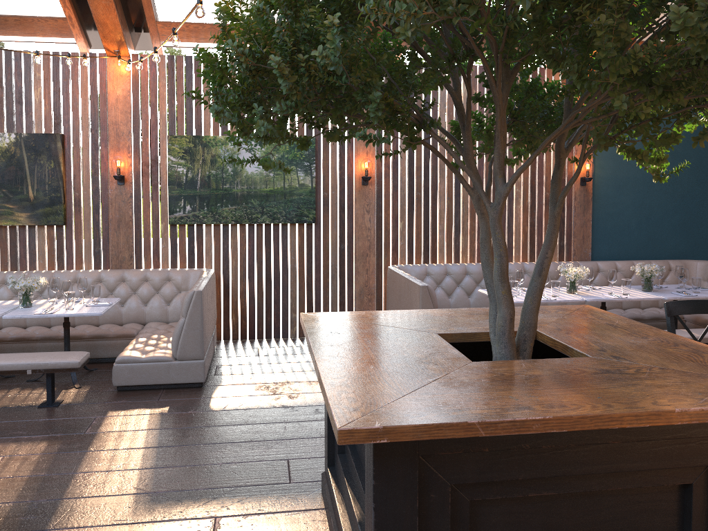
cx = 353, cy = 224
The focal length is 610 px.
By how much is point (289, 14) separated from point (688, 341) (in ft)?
7.49

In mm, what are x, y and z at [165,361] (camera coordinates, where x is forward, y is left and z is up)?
(5249, 1617, -1176)

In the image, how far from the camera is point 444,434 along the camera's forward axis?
1.82 metres

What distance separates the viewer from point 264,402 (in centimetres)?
496

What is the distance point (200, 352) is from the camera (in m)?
5.29

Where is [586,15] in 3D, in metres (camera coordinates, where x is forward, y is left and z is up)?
(1.79, -0.68, 0.61)

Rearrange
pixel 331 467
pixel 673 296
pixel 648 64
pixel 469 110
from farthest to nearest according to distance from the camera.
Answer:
pixel 673 296 → pixel 331 467 → pixel 469 110 → pixel 648 64

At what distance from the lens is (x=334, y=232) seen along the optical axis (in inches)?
283

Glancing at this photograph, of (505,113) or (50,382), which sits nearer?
(505,113)

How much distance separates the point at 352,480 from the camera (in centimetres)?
289

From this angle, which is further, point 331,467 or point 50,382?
point 50,382

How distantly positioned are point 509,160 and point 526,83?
672mm

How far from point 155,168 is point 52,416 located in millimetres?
3037

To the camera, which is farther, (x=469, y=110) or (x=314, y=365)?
(x=469, y=110)

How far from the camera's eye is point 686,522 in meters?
2.22

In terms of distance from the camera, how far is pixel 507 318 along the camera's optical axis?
105 inches

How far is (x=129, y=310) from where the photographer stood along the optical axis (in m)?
6.55

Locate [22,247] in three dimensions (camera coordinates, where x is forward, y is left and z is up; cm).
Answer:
(668, 362, -26)

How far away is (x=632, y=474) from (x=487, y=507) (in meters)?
0.53

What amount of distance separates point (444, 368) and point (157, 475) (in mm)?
2203

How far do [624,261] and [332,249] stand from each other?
364cm

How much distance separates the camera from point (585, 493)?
7.10ft

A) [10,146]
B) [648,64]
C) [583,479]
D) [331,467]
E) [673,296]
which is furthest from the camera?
[10,146]
